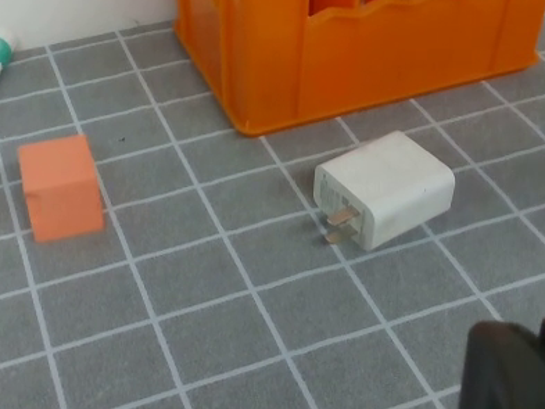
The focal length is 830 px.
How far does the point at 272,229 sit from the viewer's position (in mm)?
435

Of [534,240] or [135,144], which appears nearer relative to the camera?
[534,240]

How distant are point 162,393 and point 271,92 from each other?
0.19m

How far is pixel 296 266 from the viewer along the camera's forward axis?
416mm

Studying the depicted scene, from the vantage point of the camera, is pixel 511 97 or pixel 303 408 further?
pixel 511 97

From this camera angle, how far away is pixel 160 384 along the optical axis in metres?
0.36

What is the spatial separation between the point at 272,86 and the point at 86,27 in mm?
175

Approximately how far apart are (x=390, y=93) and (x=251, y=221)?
0.432 ft

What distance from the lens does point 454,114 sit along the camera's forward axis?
51.3 centimetres

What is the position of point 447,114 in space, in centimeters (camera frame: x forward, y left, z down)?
(51.3, -10.4, -5.4)

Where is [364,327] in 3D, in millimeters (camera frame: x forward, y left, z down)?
(389, -41, 56)

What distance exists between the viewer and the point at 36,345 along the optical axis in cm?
37.5

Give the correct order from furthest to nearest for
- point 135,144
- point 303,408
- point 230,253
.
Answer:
point 135,144
point 230,253
point 303,408

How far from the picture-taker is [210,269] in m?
0.41

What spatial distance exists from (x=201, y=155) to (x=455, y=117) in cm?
15.4

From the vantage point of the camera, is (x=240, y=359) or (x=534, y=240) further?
(x=534, y=240)

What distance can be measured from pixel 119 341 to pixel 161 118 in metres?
0.17

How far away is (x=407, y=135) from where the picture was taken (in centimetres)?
49.6

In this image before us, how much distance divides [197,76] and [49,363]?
0.24 m

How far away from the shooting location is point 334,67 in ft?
1.56

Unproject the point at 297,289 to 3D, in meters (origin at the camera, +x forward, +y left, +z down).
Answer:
(0.405, -0.012, 0.040)

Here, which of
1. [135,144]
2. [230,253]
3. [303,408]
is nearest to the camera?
[303,408]

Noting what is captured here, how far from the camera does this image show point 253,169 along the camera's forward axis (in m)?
0.47
